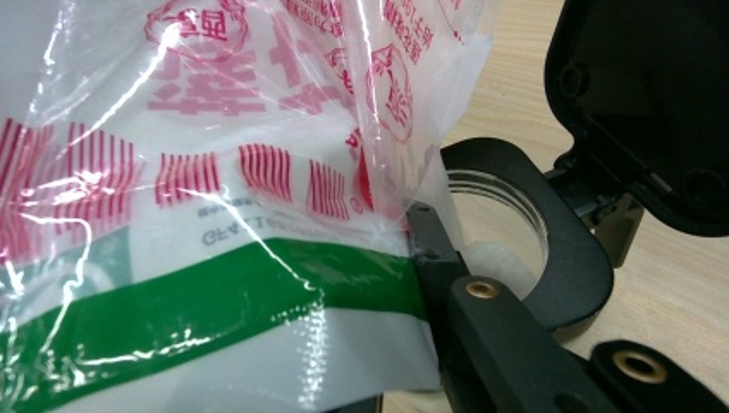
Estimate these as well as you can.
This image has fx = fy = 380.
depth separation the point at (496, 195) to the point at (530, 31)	18 centimetres
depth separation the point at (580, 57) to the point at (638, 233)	7 centimetres
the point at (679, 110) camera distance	9 centimetres
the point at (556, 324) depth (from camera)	9 centimetres
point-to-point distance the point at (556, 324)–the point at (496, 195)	5 centimetres
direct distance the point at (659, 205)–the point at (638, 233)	11 centimetres
